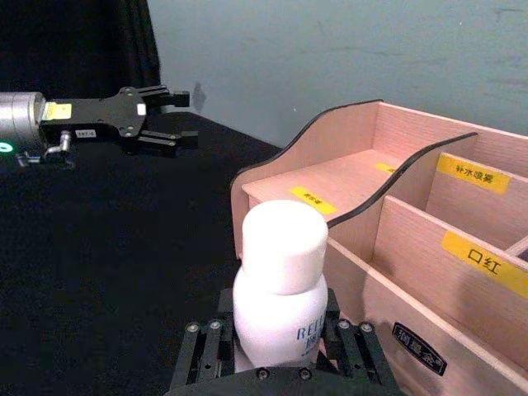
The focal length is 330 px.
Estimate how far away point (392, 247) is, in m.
0.24
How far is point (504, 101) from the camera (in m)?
0.32
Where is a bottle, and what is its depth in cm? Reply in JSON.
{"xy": [279, 288], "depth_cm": 12.2}
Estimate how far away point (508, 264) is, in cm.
17.2
